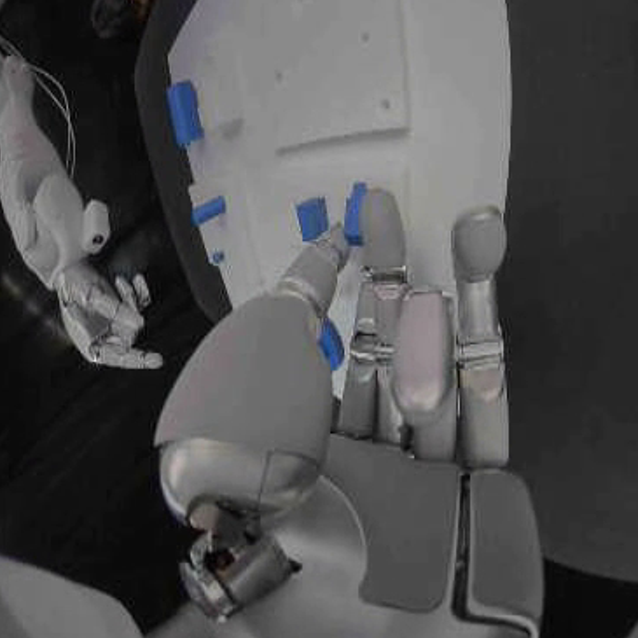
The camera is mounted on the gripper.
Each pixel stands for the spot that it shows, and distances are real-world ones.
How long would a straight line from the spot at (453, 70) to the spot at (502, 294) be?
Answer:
Roughly 9.8 cm.
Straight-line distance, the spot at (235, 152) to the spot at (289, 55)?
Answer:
Roughly 11.2 cm.
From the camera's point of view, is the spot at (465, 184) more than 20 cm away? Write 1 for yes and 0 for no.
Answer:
0
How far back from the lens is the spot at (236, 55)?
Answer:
Roughly 14.6 cm.
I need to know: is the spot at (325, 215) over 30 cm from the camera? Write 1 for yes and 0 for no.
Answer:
0
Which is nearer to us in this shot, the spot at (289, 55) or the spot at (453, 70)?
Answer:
The spot at (453, 70).
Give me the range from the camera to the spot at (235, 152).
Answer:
Roughly 20.6 cm.
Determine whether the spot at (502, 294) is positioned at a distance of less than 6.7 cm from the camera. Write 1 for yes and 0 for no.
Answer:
0
